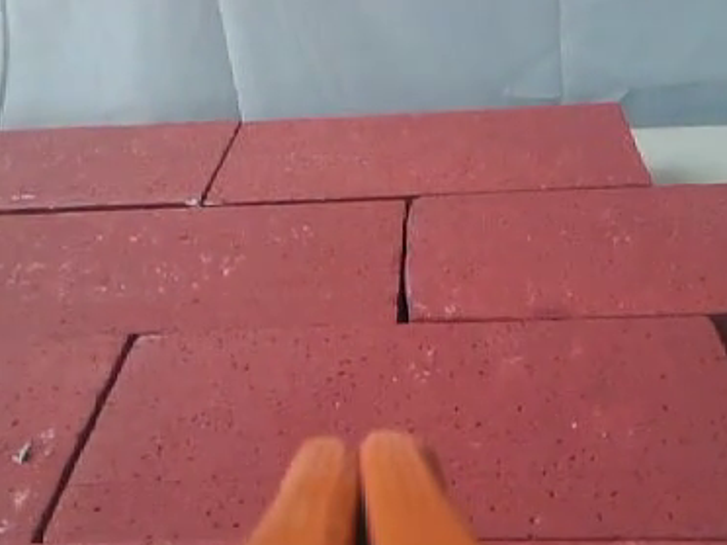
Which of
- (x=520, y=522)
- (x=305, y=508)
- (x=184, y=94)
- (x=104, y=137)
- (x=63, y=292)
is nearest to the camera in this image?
(x=305, y=508)

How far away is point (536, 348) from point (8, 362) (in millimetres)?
215

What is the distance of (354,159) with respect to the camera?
54.8 centimetres

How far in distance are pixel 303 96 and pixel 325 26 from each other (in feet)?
0.18

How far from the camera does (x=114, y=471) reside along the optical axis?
0.34 metres

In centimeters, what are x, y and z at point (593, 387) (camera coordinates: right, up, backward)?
(8.3, -4.2, -35.1)

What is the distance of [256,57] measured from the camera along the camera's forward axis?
2.289ft

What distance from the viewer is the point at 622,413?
338mm

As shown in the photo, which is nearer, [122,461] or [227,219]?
[122,461]

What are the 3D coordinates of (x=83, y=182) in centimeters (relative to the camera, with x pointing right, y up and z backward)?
(-15.9, 5.1, -54.8)

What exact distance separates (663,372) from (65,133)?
1.364ft

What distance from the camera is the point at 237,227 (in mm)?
487

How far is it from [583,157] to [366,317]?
0.612ft

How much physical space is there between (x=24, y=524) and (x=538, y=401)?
0.589 feet

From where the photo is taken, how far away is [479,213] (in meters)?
0.48

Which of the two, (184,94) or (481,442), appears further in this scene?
(184,94)

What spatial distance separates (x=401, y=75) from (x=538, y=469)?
0.43 metres

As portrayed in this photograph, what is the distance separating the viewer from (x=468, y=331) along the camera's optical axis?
0.39 meters

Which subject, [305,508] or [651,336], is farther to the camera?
[651,336]

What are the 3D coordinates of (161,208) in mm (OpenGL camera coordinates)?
(-107, 34, -512)

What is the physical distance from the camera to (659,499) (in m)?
0.30

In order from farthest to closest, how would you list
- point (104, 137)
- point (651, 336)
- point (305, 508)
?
1. point (104, 137)
2. point (651, 336)
3. point (305, 508)

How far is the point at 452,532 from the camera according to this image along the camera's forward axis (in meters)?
0.09
